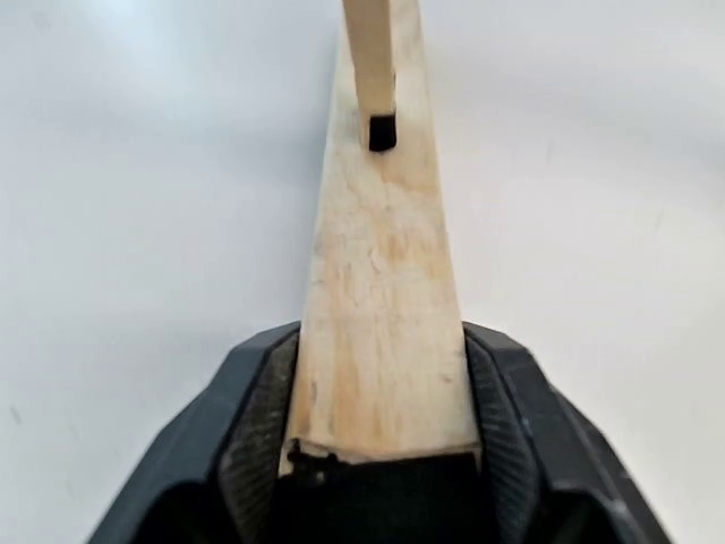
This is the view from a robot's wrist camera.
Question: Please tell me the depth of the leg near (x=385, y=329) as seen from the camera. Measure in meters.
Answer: Roughly 0.087 meters.

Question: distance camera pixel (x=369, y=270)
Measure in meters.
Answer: The camera is 0.094 meters from pixel (x=369, y=270).

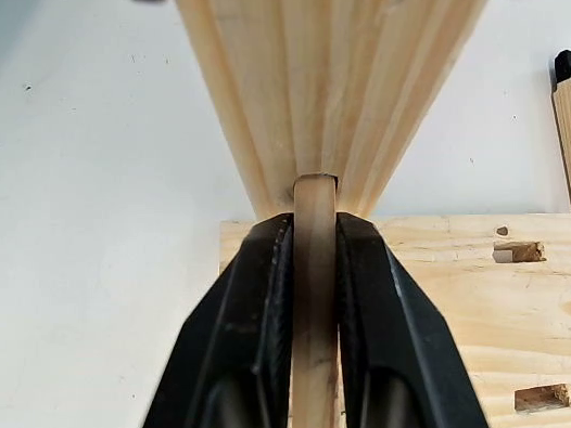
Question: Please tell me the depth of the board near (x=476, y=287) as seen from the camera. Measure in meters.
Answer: Roughly 0.180 meters.

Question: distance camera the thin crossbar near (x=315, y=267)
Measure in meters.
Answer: The camera is 0.086 meters from the thin crossbar near (x=315, y=267).

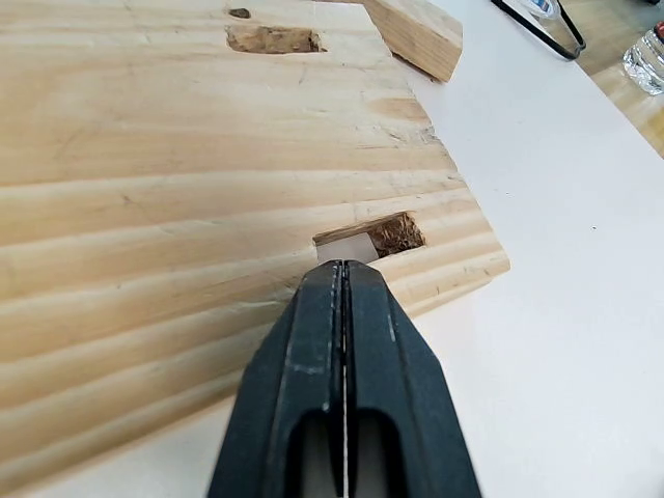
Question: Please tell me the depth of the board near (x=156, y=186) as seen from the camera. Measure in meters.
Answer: Roughly 0.093 meters.

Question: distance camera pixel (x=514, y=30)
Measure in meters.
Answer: The camera is 0.232 meters from pixel (x=514, y=30).

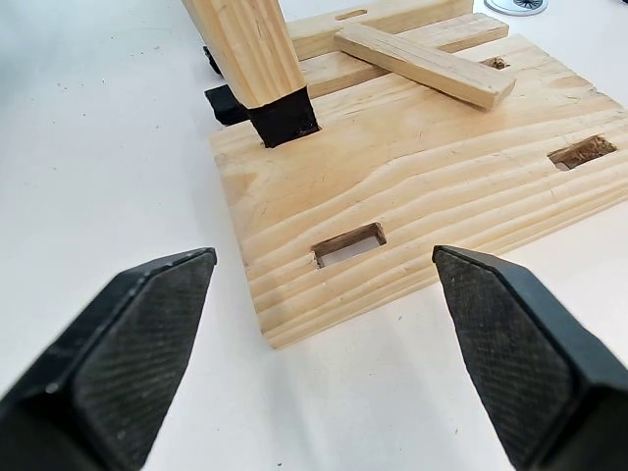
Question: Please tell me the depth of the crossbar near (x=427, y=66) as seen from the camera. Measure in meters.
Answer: Roughly 0.192 meters.

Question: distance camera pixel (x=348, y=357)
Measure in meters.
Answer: The camera is 0.141 meters from pixel (x=348, y=357).

